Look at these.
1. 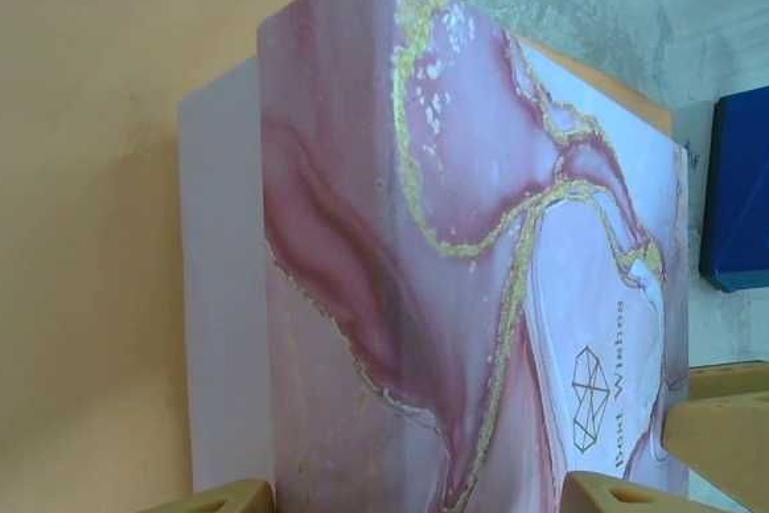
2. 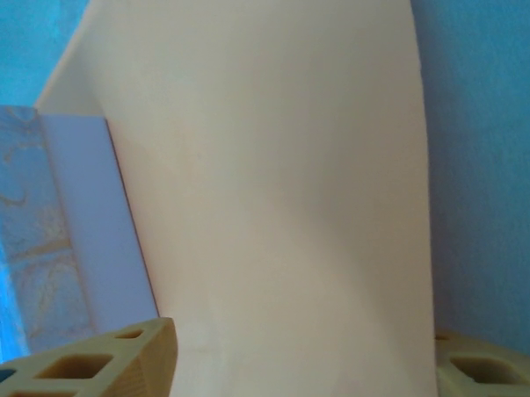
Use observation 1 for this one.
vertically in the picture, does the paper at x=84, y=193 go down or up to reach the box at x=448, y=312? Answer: down
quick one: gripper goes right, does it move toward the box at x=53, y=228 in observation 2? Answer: No
